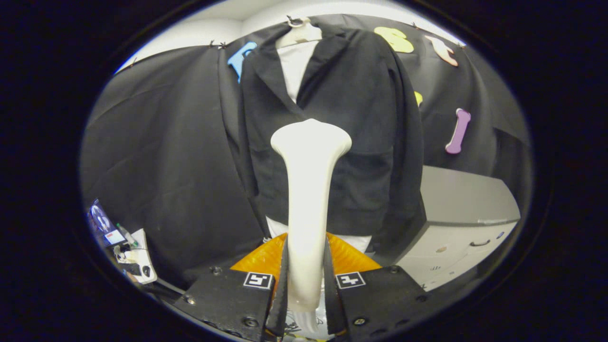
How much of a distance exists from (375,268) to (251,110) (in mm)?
420

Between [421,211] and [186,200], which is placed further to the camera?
[186,200]

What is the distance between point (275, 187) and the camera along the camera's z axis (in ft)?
1.254

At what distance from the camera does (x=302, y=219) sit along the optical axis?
12.2cm

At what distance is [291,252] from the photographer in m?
0.109

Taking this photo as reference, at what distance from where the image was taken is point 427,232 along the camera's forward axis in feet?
0.765

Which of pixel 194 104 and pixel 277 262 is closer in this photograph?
pixel 277 262

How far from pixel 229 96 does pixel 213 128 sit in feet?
0.935

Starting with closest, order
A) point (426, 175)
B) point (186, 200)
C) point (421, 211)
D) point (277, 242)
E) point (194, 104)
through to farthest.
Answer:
point (277, 242) < point (421, 211) < point (426, 175) < point (194, 104) < point (186, 200)

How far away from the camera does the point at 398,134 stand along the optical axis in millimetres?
275

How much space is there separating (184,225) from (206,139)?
0.706 meters

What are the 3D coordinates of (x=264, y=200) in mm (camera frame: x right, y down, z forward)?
(-126, 89, 420)

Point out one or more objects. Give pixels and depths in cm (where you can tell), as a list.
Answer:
- black jacket (370,134): 26.5 cm
- hanging cloth wall (161,152)
- garment steamer (308,190): 13.1 cm
- grey cabinet (456,213)

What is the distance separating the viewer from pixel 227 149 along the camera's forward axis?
0.938 meters

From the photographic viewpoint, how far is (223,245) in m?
1.028

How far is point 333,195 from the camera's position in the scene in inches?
13.06

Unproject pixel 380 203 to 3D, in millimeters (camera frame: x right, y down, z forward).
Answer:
(152, 74, 293)

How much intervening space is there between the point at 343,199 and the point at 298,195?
21.3 cm
